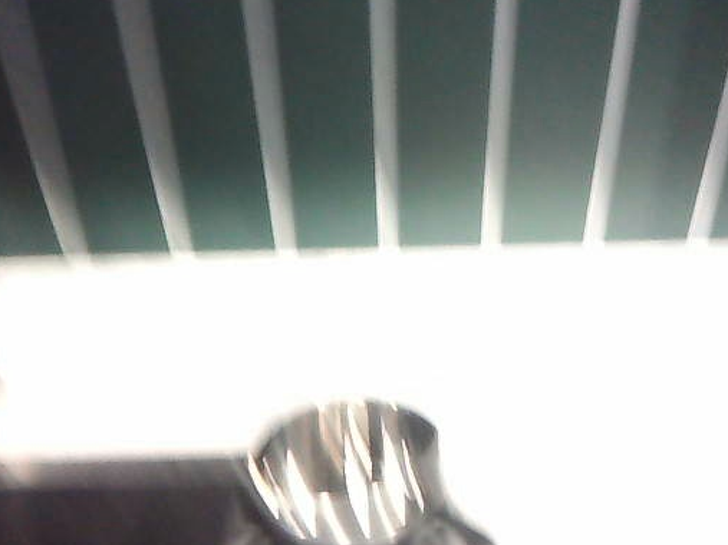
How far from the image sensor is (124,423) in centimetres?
43.6

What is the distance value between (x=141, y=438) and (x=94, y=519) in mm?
61

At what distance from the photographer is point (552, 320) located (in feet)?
1.66

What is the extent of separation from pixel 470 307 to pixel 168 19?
0.29 metres

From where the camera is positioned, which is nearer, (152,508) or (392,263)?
(152,508)

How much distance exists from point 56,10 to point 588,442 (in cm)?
42.3

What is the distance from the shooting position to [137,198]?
47.8 centimetres

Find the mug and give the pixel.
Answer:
[345,472]

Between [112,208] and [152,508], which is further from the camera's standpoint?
[112,208]

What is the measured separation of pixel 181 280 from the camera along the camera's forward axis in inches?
19.91

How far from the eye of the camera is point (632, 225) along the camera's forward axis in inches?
18.74

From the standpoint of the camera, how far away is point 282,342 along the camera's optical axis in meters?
0.51

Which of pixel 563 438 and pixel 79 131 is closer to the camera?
pixel 563 438

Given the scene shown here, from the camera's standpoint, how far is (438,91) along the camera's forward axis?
434 millimetres

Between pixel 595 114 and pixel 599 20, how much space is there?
0.191ft

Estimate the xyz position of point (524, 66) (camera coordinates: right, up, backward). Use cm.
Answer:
(10.5, 13.4, -42.6)

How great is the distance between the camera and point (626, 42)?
41.7 centimetres

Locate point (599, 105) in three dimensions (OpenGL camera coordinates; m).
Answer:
(0.158, 0.112, -0.435)
